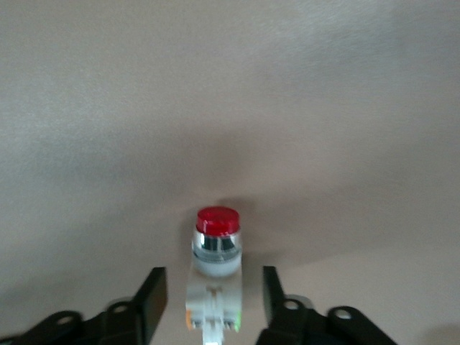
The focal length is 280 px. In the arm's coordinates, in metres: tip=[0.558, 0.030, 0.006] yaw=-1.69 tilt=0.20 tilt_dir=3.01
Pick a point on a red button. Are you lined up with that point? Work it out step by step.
Red button: pixel (215, 259)
Spot straight below the gripper: (214, 280)
Offset right in the picture ≈ 0.002 m
Offset up in the picture ≈ 0.023 m
Picture right, in the arm's axes = (cos(yaw), sin(yaw)) = (cos(-1.69), sin(-1.69)) = (-0.119, -0.993)
Picture up, in the arm's axes = (-sin(yaw), cos(yaw)) = (0.993, -0.119)
Move = offset right × picture right + offset up × picture up = 0.002 × (-0.119, -0.993) + 0.023 × (0.993, -0.119) = (0.023, -0.005) m
New position = tip + move = (0.558, 0.030) + (0.023, -0.005) = (0.581, 0.025) m
Distance to move = √(0.023² + (-0.005)²) = 0.024 m
Lined up (within 0.02 m)? 0.024 ≥ 0.02, so no
